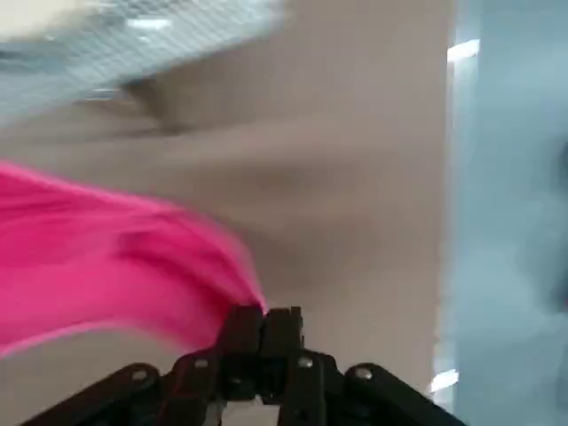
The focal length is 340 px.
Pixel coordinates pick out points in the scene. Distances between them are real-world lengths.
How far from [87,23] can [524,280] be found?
1.30m

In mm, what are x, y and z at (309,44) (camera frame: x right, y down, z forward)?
(15, -114, 226)

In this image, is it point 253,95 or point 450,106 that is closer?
point 253,95

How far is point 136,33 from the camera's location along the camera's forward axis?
19.7cm

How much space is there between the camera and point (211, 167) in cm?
22.7

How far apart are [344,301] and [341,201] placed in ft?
0.27

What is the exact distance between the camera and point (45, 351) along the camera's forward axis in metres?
0.23

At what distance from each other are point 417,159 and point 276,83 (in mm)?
123

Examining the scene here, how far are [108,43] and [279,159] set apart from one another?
0.12 metres

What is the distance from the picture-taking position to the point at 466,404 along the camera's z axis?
1168 mm

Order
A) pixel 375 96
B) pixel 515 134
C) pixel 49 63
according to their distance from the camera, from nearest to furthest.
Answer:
pixel 49 63 → pixel 375 96 → pixel 515 134

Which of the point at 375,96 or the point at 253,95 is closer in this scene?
the point at 253,95

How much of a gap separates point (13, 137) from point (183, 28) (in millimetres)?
116

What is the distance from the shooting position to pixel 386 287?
0.28 metres

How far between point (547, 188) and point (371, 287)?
3.447 feet

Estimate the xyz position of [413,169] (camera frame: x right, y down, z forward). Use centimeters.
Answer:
(9.8, -3.6, 26.6)

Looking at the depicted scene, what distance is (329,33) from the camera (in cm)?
22.7

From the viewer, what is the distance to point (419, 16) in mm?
240

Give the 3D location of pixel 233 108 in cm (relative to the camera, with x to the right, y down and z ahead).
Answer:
(-3.4, -7.0, 22.3)

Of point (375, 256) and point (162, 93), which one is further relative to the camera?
point (375, 256)

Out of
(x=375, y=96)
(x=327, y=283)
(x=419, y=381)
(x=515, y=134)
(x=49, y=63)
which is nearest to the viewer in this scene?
(x=49, y=63)

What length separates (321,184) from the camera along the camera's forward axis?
0.819 ft

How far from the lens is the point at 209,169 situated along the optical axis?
22.7 centimetres
